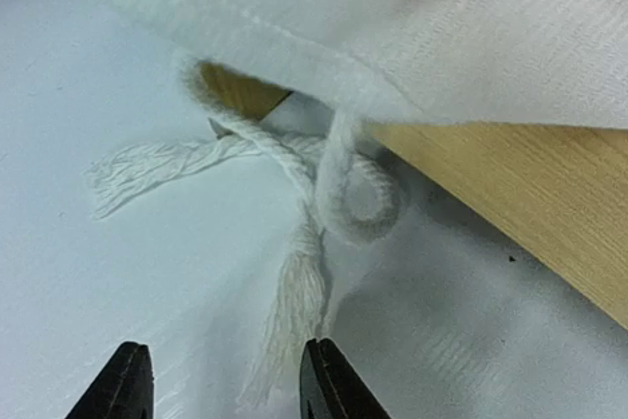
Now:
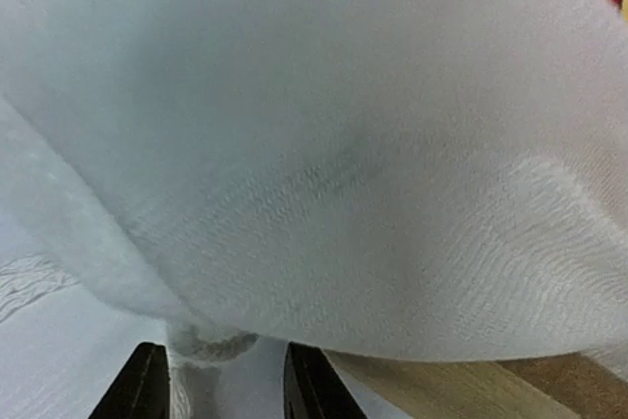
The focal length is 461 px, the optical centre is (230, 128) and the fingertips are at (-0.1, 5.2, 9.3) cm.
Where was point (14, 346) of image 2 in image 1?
[127, 234]
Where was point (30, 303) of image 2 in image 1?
[146, 191]
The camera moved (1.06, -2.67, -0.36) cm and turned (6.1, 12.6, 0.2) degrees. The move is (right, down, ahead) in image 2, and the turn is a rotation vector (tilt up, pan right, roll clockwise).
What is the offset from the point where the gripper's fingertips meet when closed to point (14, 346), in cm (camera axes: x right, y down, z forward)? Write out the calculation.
In image 1: (127, 234)
Lens distortion: too large to triangulate
Depth by eye ~ 14.5 cm
Right of the camera ~ -8.0 cm
Down from the camera ~ 8.1 cm
Offset = (right, down, depth) - fingertips = (-8.0, 8.1, 14.5) - (-0.1, 5.2, 9.3) = (-7.9, 2.9, 5.2) cm
Is that point where the fingertips would close? no
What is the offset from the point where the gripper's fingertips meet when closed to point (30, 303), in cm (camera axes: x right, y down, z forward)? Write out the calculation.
In image 1: (146, 191)
Lens distortion: too large to triangulate
Depth by eye ~ 15.6 cm
Right of the camera ~ -7.6 cm
Down from the camera ~ 6.7 cm
Offset = (right, down, depth) - fingertips = (-7.6, 6.7, 15.6) - (-0.1, 5.2, 9.3) = (-7.5, 1.5, 6.3) cm
Is that point where the fingertips would close? no
